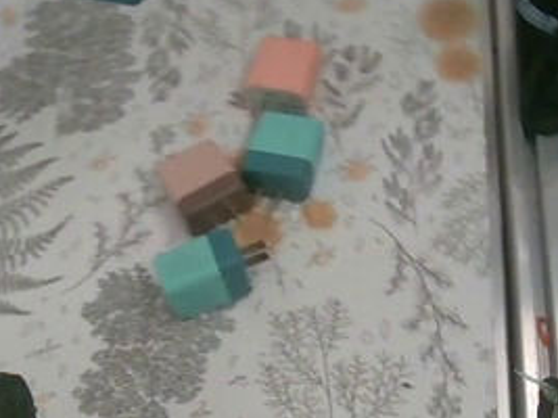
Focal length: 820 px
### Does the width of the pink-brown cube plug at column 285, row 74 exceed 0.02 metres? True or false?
True

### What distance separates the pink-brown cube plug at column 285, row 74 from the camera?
About 0.51 metres

